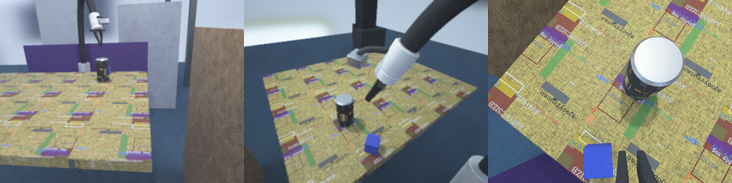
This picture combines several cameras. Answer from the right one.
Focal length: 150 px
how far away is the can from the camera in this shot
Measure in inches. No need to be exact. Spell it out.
seven inches

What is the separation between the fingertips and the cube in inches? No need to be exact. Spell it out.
six inches

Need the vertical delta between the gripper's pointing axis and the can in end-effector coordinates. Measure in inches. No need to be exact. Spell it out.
up: two inches

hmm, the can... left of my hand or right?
right

